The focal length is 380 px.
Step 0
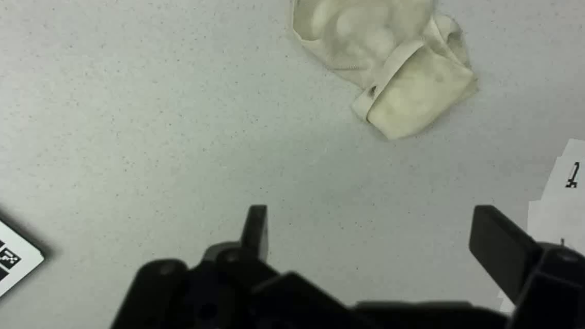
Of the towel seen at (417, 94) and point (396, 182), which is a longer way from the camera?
point (396, 182)
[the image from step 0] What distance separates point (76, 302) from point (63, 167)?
about 8.2 inches
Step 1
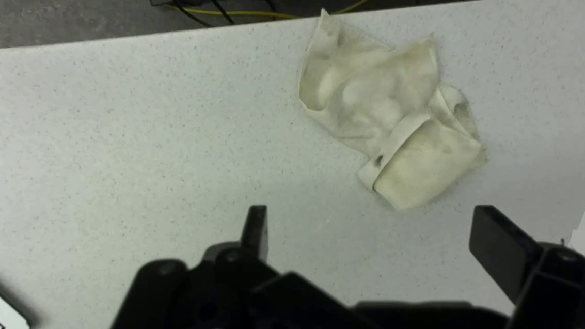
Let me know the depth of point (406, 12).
about 16.8 inches
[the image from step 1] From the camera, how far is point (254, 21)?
about 52.5 inches
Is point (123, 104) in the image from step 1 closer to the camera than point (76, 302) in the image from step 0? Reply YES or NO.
YES
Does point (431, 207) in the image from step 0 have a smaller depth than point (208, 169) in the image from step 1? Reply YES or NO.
NO
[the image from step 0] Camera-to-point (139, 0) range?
about 16.1 inches
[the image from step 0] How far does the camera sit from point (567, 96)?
about 19.8 inches
